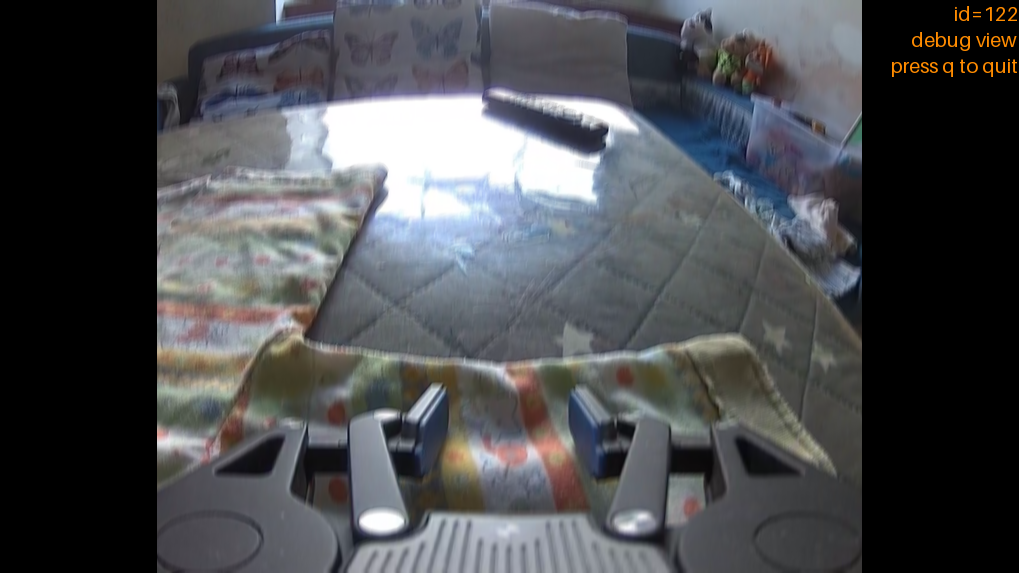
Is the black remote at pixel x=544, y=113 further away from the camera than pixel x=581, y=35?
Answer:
nope
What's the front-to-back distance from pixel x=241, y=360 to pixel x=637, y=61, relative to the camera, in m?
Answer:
1.538
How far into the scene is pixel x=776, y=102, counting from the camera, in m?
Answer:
1.231
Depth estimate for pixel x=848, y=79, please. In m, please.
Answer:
1.033
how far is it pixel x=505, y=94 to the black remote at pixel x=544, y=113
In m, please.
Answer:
0.077
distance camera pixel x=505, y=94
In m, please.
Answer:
0.503
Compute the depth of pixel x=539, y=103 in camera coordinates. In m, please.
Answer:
0.484
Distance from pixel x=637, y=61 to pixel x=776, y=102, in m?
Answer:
0.712
